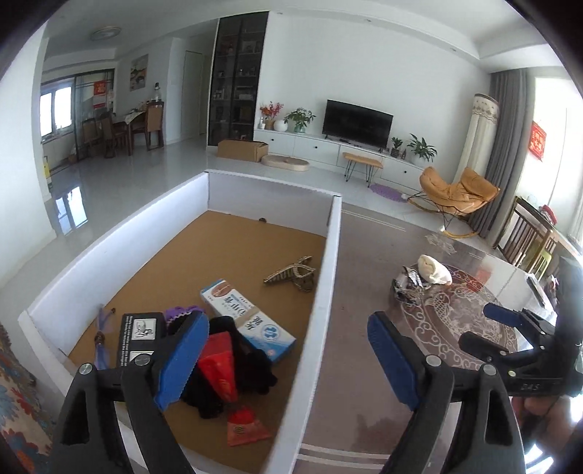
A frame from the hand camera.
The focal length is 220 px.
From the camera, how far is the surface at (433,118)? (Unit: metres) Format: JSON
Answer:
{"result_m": 2.01}
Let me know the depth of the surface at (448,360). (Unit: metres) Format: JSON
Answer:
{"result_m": 0.26}
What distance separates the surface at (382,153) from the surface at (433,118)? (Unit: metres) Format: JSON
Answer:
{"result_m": 0.92}
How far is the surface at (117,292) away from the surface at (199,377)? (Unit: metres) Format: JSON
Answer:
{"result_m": 0.21}
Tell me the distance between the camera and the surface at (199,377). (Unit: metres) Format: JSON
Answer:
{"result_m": 0.18}
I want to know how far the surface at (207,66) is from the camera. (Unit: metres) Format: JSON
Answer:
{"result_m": 3.05}
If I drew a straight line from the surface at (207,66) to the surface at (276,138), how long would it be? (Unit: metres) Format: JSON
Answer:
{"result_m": 2.58}
